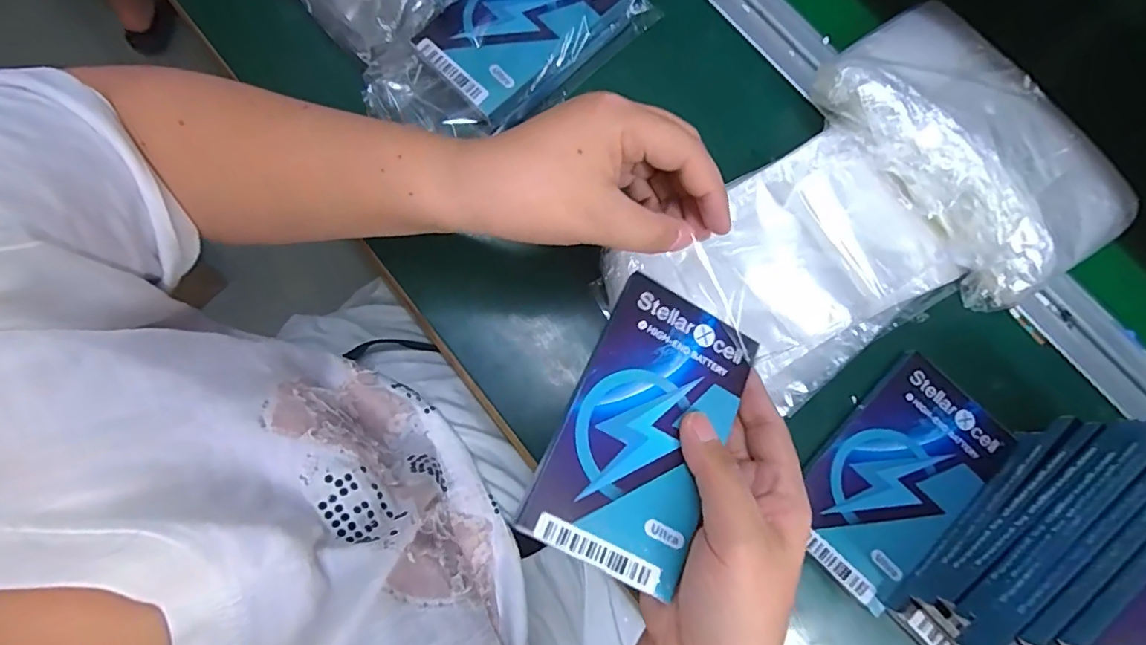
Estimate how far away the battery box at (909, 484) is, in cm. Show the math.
Opposite edges: (968, 395), (827, 571)
True span ≈ 13.2 cm
Span in pixels = √((968 - 827)² + (571 - 395)²) = 226 px
Focal length ≈ 520 px
Depth = focal length · true span / span in pixels = 520 · 13.2 / 226 = 30.4 cm
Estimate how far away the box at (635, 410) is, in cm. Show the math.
Opposite edges: (707, 313), (589, 564)
True span ≈ 13.0 cm
Span in pixels = √((707 - 589)² + (564 - 313)²) = 277 px
Depth = focal length · true span / span in pixels = 520 · 13.0 / 277 = 24.4 cm
